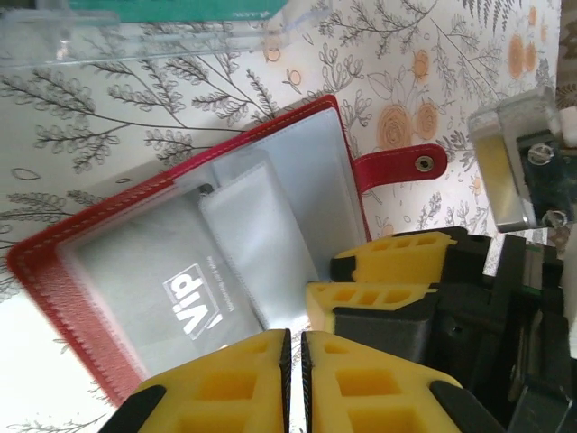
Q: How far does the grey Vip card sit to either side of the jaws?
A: Left by 0.053 meters.
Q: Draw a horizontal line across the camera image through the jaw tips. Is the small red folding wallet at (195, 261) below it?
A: No.
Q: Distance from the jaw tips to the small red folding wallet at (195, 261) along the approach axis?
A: 0.052 meters.
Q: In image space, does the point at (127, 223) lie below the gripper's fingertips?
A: No.
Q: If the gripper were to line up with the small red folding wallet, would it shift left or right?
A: Left.
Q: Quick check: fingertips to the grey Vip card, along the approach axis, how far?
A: 0.041 meters.
